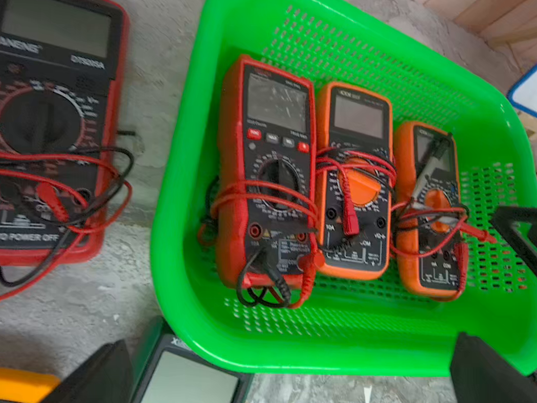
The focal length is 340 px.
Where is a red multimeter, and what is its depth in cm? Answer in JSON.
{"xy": [267, 141], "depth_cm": 26.7}
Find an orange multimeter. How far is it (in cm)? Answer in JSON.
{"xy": [352, 198], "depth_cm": 30.6}
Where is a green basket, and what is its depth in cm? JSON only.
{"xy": [362, 328], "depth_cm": 26.1}
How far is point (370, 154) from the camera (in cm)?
30.9
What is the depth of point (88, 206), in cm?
21.9
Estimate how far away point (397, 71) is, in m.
0.342
